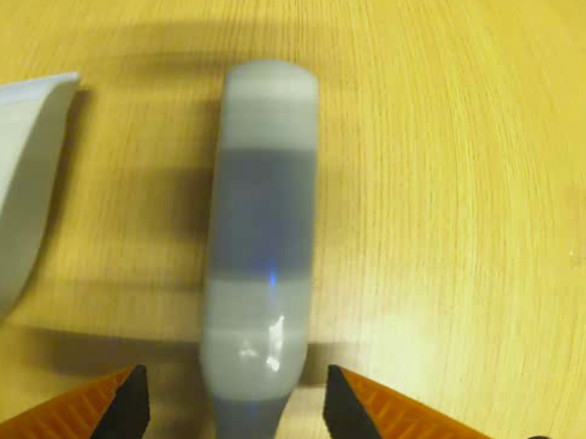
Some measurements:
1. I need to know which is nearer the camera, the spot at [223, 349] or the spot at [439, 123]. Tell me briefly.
Looks like the spot at [223, 349].
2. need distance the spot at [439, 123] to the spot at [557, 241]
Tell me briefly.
About 11.4 cm, straight-line.
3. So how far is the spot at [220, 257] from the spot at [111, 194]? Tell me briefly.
roughly 8.6 cm
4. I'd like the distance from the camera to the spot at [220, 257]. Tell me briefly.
It's roughly 12.4 cm from the lens.
